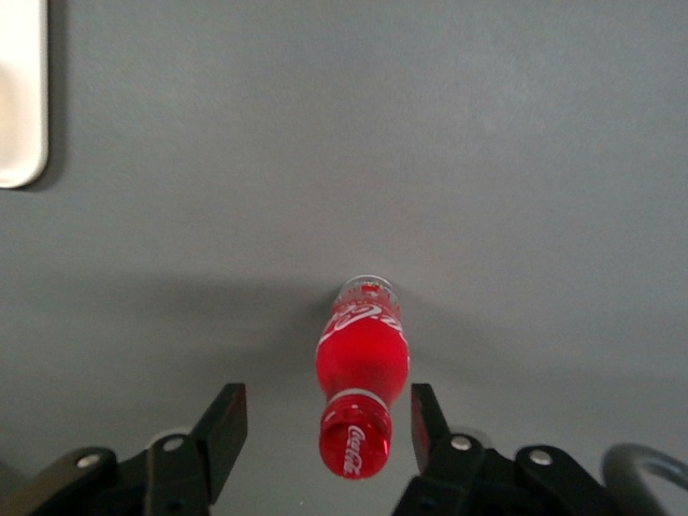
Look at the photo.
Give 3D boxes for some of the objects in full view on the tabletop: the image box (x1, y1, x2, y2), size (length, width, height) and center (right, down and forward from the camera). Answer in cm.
1. red Coca-Cola bottle: [316, 275, 410, 479], [4.1, 3.7, 19.2], [1.2, 4.1, 23.3] cm

